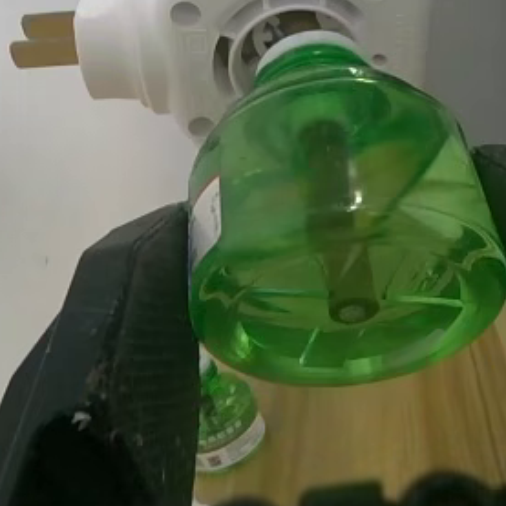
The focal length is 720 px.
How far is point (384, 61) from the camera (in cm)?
13.8
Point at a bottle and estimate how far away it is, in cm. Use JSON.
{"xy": [349, 263], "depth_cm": 9.1}
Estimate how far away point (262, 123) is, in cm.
10.4
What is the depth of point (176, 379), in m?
0.086
